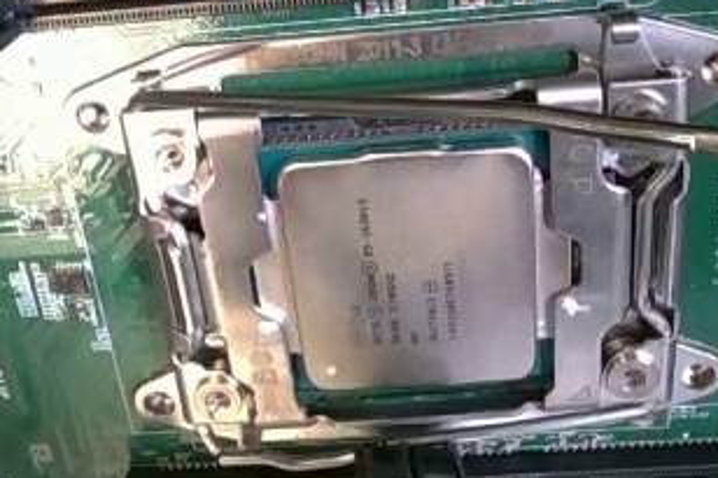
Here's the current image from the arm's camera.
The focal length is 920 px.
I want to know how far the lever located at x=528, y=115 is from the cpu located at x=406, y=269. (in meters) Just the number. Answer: 0.03
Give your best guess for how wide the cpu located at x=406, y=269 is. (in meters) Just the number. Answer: 0.04
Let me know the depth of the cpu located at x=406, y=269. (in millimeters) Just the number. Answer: 144
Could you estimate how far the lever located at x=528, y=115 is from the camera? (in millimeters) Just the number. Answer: 134
